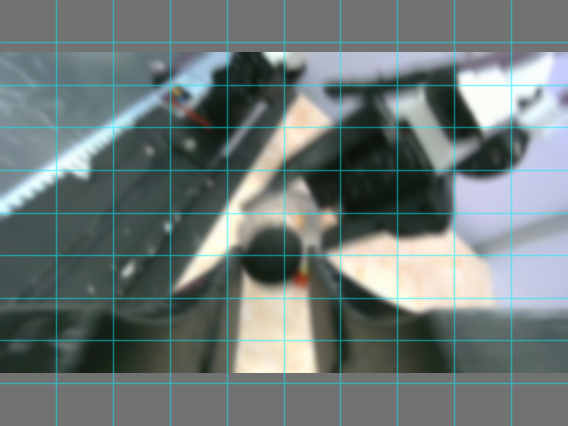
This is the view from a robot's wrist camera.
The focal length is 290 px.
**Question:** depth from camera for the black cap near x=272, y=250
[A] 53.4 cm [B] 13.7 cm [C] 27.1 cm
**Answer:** [B]

